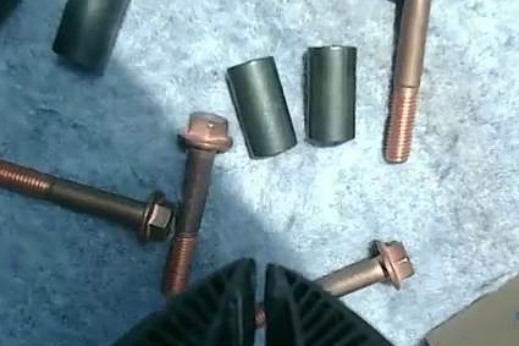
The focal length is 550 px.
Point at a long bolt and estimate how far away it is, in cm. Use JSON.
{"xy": [205, 136], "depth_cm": 19.5}
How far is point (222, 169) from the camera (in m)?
0.21
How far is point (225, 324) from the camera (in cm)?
10.9
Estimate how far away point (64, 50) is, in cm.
18.8
